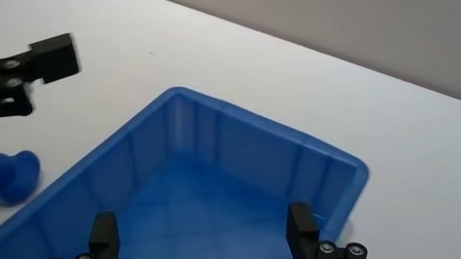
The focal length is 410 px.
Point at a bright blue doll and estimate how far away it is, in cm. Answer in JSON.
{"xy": [10, 174], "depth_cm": 33.9}
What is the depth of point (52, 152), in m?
0.406
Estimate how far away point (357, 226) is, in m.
0.334
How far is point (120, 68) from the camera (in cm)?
52.0
